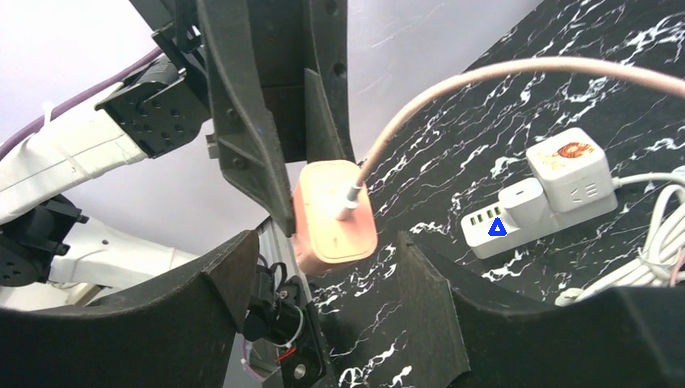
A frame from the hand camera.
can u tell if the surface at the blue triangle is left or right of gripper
right
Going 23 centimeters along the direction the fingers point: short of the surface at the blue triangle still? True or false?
False
